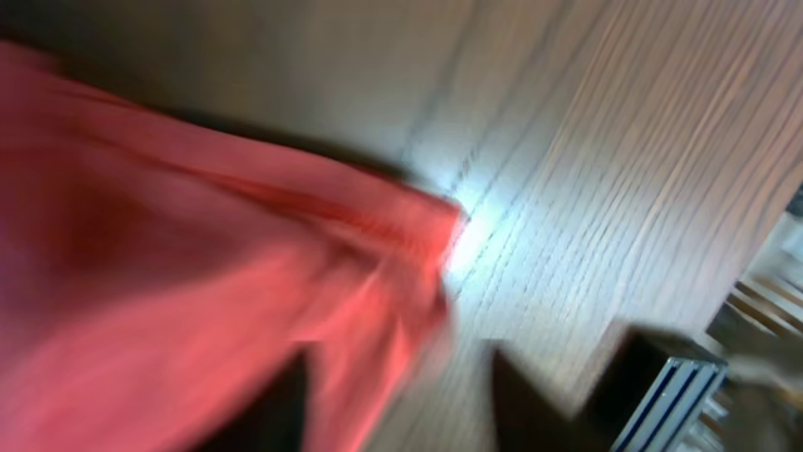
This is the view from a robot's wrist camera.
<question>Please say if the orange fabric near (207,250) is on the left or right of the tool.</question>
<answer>left</answer>
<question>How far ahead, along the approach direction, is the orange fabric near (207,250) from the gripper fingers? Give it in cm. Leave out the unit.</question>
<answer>3.1</answer>
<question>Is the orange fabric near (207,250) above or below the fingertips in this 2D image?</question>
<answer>above</answer>
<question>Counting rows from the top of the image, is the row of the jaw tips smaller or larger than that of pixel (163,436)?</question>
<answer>smaller</answer>
